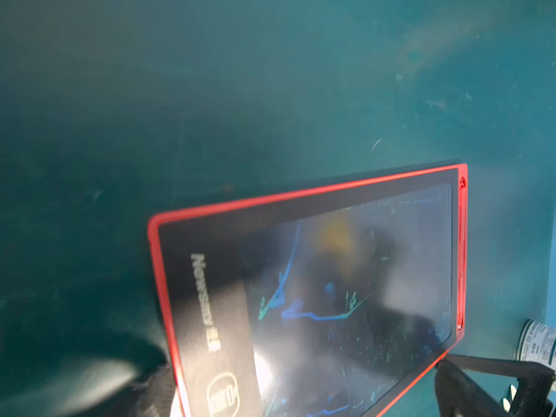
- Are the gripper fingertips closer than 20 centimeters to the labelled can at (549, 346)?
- no
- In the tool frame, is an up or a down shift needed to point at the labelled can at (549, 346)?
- down
